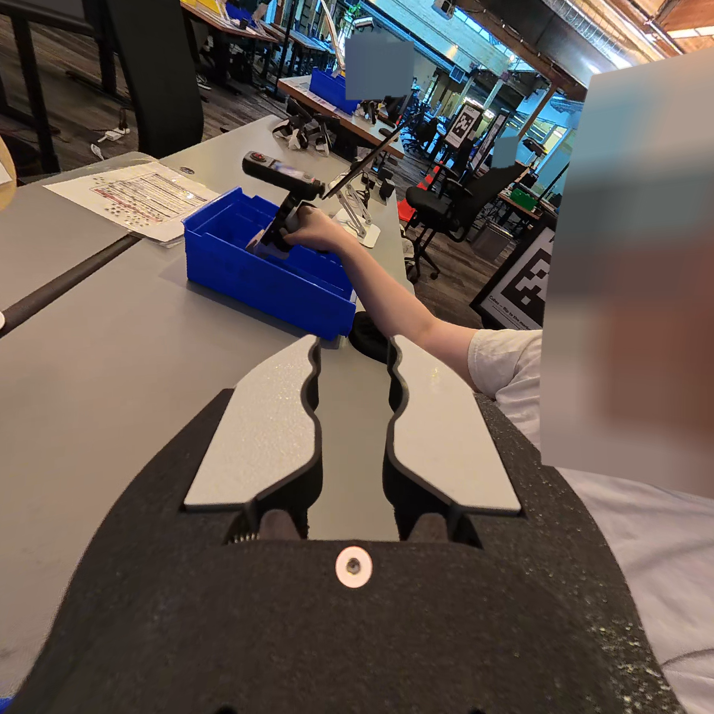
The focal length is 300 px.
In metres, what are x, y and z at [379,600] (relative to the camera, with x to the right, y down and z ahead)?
(0.003, 0.037, 0.046)

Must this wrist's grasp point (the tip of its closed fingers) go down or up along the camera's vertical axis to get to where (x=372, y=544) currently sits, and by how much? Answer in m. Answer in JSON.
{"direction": "down", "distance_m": 0.041}

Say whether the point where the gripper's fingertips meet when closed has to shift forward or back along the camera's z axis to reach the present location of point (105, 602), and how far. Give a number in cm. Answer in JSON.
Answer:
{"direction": "back", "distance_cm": 9.7}

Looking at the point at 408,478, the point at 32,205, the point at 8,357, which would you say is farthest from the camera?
the point at 32,205

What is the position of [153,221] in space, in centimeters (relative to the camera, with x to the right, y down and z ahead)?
(-37.7, -25.1, 55.5)

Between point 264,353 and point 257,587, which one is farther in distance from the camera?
point 264,353

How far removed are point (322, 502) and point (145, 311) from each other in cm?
35.4

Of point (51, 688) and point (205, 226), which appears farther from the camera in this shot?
point (205, 226)

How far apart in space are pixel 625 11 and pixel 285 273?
670.1cm

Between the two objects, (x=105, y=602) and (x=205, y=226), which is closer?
(x=105, y=602)

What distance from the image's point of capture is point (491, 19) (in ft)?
15.668

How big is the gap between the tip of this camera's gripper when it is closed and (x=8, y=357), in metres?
0.397

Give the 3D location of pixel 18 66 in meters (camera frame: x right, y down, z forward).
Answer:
(-2.413, -2.069, 2.133)

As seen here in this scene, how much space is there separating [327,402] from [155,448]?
0.729ft

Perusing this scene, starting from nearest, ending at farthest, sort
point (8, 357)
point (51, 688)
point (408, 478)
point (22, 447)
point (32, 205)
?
point (51, 688)
point (408, 478)
point (22, 447)
point (8, 357)
point (32, 205)

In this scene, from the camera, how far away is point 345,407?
466mm

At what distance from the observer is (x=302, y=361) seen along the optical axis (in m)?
0.107

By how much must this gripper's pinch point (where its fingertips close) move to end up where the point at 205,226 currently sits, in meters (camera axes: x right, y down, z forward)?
(-0.248, -0.205, 0.346)

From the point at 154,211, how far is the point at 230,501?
70.4 centimetres

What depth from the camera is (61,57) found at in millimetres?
2539

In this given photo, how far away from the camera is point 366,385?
519mm

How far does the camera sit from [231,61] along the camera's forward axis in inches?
177.13

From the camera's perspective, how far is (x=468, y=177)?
188.7cm

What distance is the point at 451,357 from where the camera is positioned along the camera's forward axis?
523 millimetres

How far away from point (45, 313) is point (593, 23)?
6716 millimetres

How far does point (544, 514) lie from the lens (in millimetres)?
62

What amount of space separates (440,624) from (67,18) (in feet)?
3.602
